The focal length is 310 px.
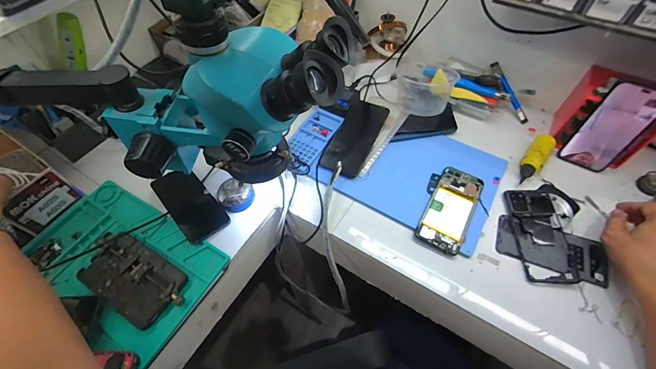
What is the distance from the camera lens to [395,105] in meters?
0.630

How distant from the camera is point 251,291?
46.17 inches

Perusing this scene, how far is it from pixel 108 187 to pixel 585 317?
794 mm

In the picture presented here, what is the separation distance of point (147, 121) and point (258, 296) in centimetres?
92.7

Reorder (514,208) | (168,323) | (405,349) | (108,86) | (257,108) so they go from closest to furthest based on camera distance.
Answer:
(257,108)
(108,86)
(168,323)
(514,208)
(405,349)

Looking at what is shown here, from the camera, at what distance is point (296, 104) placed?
0.299 m

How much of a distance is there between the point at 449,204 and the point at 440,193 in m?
0.025

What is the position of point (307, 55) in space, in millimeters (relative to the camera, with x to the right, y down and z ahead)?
(-18, -115, 278)

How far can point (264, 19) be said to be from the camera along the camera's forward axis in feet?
2.368

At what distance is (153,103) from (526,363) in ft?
2.075

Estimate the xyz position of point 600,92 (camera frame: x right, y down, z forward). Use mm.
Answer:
(466, -158, 534)

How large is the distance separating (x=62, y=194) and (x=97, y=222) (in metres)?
0.070

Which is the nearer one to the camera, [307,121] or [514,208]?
[514,208]

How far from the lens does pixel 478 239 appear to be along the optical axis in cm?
49.9

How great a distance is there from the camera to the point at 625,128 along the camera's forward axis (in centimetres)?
51.6

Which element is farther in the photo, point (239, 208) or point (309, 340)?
point (309, 340)

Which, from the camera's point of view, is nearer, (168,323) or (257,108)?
(257,108)

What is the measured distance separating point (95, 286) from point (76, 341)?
17.3 cm

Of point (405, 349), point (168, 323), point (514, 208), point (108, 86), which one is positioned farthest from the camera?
point (405, 349)

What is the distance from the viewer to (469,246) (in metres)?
0.491

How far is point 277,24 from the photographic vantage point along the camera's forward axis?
712 millimetres

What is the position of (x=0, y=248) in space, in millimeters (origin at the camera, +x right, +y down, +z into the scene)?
(-354, 69, 336)

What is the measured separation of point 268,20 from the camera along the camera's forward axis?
71.9 cm
